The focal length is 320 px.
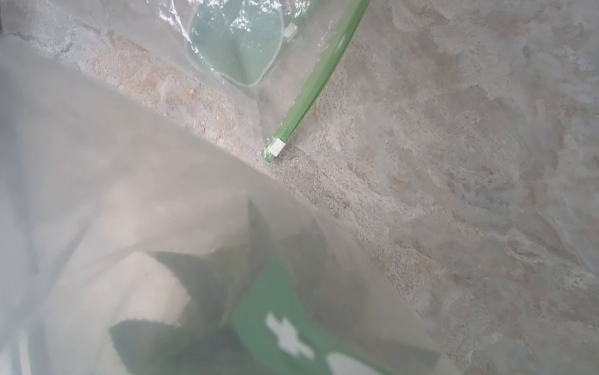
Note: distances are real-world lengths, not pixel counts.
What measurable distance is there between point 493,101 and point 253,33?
248 millimetres

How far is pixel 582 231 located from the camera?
0.32 metres

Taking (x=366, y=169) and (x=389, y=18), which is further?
(x=389, y=18)

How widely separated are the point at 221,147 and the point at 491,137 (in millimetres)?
264

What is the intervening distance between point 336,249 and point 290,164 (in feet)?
0.28

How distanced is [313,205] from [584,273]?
0.25 meters

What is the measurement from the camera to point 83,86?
30.8cm

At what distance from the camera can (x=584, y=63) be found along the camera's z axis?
35.2 cm

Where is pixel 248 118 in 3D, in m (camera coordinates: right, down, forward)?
(-0.054, -0.064, 0.315)

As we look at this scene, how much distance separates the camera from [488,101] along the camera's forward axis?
1.108 ft

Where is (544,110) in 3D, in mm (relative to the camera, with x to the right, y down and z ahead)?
(234, -69, 340)

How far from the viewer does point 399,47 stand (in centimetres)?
34.1

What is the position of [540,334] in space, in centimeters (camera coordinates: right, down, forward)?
(20.8, 12.0, 30.4)

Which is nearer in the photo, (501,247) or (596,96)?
(501,247)

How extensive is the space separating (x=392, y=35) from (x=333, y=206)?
0.18 m

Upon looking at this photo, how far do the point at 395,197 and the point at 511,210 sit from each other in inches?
4.18

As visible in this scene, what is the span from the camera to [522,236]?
1.041 ft

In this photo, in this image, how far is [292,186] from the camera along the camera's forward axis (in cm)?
30.8

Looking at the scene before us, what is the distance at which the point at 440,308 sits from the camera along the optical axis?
0.985 ft

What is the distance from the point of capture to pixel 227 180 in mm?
301

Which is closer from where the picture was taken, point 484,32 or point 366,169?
point 366,169
